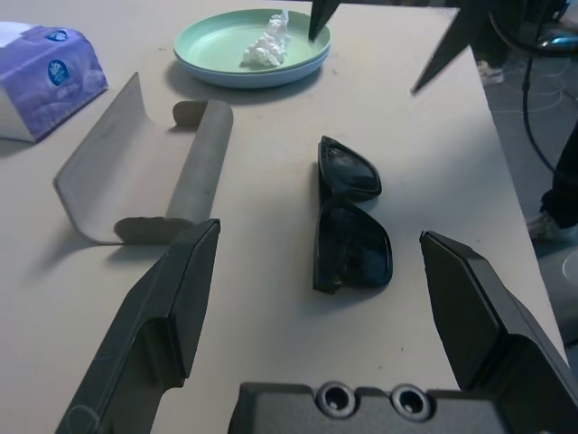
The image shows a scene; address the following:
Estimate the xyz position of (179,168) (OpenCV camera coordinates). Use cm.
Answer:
(-9.6, -4.4, 31.0)

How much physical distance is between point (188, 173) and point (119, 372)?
8.33 inches

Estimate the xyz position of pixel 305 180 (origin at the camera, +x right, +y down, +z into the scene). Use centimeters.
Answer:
(1.4, -3.2, 29.9)

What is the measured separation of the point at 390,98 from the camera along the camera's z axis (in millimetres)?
397

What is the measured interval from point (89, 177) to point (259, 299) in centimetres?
14.8

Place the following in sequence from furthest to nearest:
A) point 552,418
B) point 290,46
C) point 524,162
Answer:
point 524,162 > point 290,46 > point 552,418

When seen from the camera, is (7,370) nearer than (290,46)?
Yes

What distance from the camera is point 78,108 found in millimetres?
381

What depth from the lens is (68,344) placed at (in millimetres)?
204

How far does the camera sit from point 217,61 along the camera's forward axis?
0.453 m

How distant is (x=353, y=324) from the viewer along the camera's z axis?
21.0 cm

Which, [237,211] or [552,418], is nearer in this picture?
[552,418]

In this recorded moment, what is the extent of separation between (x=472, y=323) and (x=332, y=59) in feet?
1.471

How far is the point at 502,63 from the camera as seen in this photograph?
2104mm

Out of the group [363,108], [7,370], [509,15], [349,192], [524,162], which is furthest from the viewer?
[509,15]

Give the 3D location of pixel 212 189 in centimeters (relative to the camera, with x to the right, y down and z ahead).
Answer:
(-5.9, -2.3, 27.4)

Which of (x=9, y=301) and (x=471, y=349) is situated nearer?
(x=471, y=349)

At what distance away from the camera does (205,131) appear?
0.304 metres

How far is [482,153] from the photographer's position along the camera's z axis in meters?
0.327

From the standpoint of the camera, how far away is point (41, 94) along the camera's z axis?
0.335 m

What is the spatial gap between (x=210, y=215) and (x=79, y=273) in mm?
96

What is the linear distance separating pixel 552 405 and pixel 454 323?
0.031 metres

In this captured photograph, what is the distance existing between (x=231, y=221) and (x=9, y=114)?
0.238 metres
